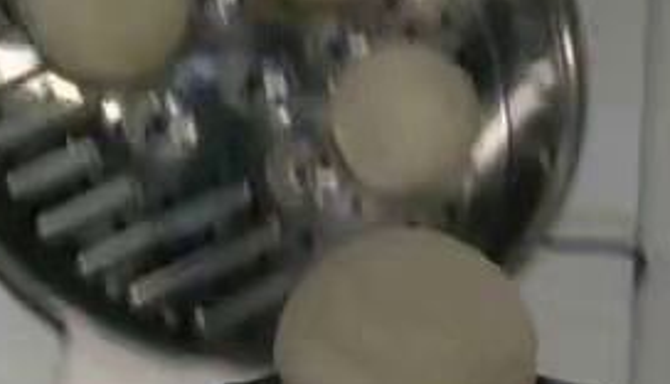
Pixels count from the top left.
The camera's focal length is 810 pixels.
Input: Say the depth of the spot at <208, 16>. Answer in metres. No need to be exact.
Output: approximately 0.41 metres
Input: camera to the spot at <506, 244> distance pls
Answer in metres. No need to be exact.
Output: approximately 0.35 metres
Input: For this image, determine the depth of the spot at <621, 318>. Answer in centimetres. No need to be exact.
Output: approximately 59 centimetres
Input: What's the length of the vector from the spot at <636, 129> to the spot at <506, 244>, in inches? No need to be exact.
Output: approximately 14 inches
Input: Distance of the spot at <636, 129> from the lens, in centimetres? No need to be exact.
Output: approximately 64 centimetres
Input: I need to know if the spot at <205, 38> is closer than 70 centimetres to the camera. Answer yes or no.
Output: yes
